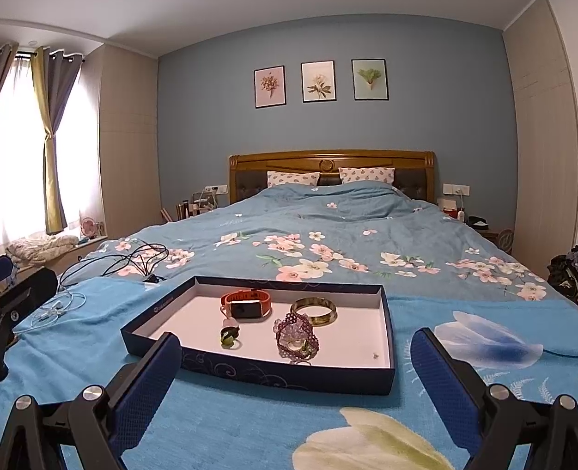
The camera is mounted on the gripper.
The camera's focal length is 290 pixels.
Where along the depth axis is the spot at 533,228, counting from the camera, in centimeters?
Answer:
166cm
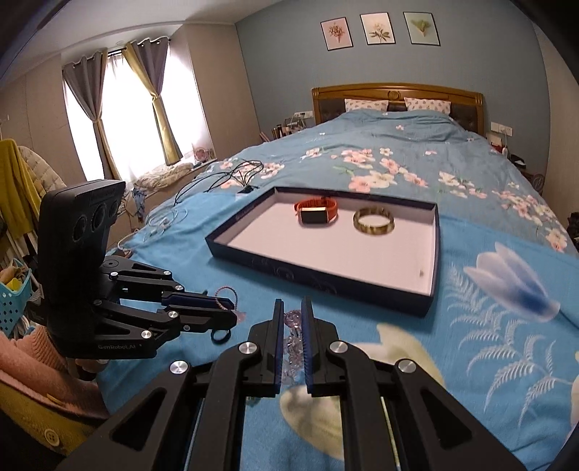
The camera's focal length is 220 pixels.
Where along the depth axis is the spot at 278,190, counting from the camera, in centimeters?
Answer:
42cm
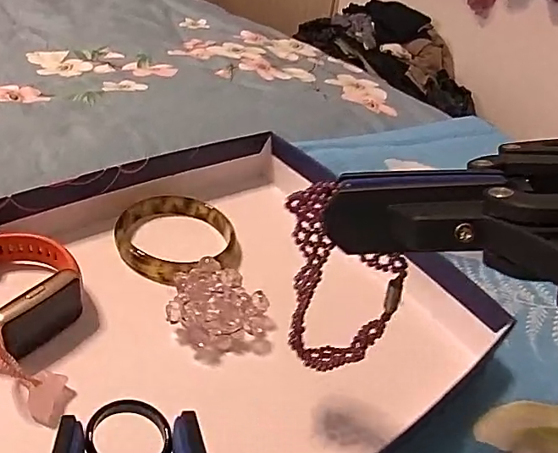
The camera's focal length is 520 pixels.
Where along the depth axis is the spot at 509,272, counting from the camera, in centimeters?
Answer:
12cm
